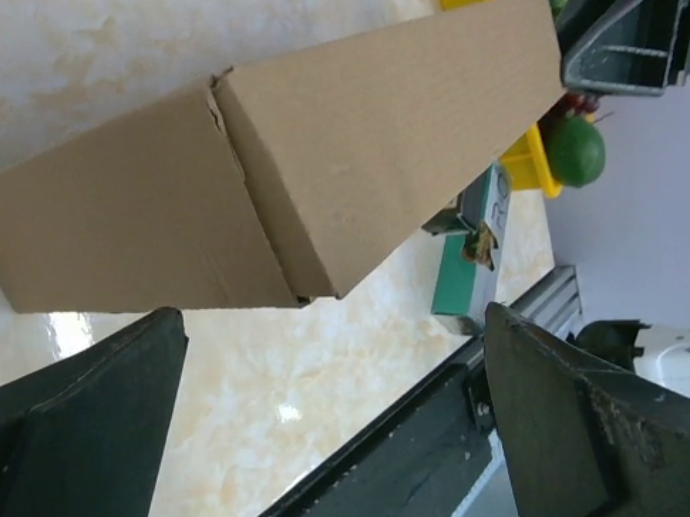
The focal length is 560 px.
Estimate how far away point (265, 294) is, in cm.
15.1
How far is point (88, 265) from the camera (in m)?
0.199
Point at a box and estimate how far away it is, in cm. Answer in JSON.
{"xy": [271, 181], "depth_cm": 13.5}
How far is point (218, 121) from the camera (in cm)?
13.2
